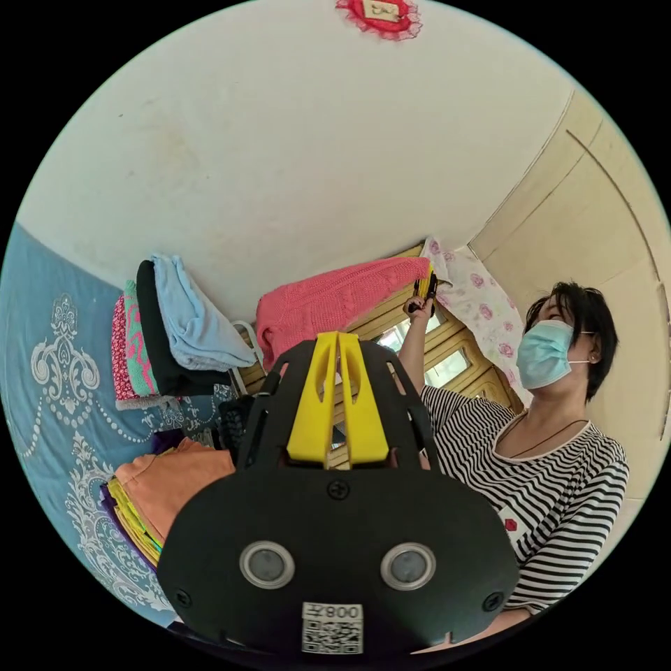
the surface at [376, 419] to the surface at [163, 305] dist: 0.674 m
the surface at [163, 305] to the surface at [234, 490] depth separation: 0.403 m
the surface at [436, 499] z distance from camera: 0.042 m
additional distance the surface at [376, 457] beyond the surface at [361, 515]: 0.021 m
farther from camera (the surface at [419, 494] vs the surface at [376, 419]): the surface at [376, 419]
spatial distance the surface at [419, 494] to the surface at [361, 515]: 0.018 m
